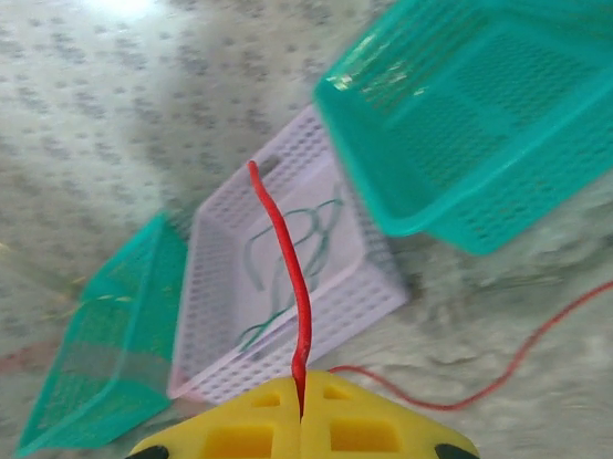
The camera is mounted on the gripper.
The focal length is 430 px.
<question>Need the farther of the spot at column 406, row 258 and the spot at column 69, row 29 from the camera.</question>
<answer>the spot at column 69, row 29</answer>
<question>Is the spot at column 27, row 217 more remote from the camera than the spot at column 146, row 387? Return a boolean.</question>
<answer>true</answer>
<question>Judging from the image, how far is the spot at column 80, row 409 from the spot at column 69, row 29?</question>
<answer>19.5 inches</answer>
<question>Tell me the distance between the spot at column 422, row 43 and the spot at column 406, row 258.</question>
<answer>11.3 inches</answer>
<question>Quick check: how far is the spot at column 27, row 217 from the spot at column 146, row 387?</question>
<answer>19.8 inches</answer>
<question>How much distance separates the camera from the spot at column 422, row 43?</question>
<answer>21.3 inches</answer>
